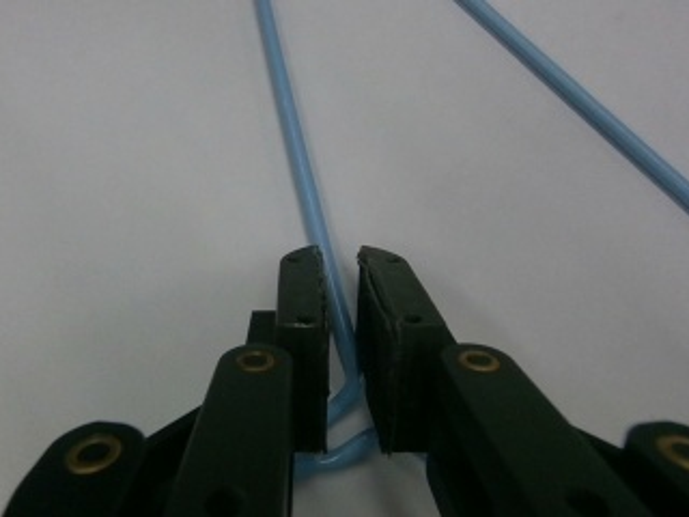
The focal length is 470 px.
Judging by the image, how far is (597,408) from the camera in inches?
4.23

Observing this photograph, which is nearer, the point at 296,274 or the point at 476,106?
the point at 296,274

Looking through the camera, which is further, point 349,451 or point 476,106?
point 476,106

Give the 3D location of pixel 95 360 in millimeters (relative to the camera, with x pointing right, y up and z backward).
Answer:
(-57, -24, -102)

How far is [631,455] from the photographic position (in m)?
0.059

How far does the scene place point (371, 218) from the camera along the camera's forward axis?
0.394 feet

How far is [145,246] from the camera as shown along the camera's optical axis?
4.45 inches

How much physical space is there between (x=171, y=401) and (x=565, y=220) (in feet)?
0.344

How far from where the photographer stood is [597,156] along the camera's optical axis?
131 mm

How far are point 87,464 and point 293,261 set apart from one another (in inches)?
1.96

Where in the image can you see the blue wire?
(291,138)

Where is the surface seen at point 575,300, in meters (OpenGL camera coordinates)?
(0.054, -0.010, -0.116)

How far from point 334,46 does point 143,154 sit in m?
0.064

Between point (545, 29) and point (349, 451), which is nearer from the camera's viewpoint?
point (349, 451)

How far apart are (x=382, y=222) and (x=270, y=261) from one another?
1.18 inches

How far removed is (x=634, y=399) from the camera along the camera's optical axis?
109 millimetres

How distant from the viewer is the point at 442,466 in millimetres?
70

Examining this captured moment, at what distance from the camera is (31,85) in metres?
0.128
